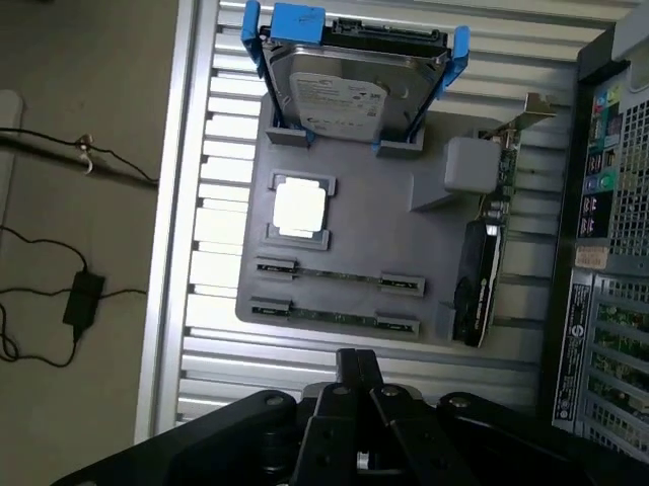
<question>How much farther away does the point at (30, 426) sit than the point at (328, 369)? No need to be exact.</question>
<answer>Looks like 0.88 m.</answer>
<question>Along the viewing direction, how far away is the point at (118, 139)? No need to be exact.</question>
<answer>Its depth is about 1.23 m.</answer>
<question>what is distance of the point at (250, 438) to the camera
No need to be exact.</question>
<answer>It's roughly 0.09 m from the lens.</answer>
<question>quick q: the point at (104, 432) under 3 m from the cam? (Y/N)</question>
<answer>Y.</answer>
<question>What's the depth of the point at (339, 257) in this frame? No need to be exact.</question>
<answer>0.35 m from the camera.</answer>
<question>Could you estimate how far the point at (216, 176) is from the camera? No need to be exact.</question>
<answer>Approximately 0.36 m.</answer>
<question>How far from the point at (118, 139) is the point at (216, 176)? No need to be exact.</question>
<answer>About 1.06 m.</answer>
